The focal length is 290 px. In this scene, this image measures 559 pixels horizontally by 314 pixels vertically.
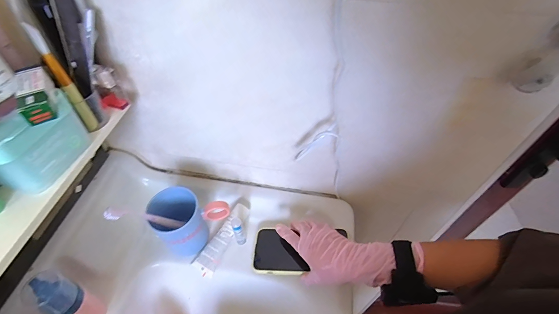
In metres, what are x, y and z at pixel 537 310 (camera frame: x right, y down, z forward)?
(0.198, 0.118, 0.226)

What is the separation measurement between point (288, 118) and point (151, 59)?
0.204 meters

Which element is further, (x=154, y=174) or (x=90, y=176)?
(x=154, y=174)

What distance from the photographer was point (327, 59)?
359 mm

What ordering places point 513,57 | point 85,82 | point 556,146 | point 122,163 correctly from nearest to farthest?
1. point 513,57
2. point 85,82
3. point 556,146
4. point 122,163

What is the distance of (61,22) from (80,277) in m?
0.371

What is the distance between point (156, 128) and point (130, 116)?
0.044 m

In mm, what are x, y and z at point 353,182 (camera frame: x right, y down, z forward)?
(131, 46, 522)

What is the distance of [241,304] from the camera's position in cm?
51.1

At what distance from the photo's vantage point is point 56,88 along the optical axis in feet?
1.034

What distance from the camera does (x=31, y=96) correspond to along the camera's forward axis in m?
0.273

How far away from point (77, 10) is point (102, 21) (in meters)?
0.028

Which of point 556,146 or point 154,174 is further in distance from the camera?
point 154,174

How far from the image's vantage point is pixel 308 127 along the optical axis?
0.445m

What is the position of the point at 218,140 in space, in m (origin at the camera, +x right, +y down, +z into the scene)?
(-0.104, -0.028, 0.501)

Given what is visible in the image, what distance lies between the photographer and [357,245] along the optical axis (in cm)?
40.6

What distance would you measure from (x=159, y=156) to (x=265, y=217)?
234 mm

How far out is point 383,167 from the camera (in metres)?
0.493

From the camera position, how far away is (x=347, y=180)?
0.519 metres

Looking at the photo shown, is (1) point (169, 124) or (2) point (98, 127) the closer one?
(2) point (98, 127)

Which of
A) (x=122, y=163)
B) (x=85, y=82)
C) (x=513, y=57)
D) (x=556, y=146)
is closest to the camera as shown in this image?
(x=513, y=57)

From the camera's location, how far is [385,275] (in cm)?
37.3

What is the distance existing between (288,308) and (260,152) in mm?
259
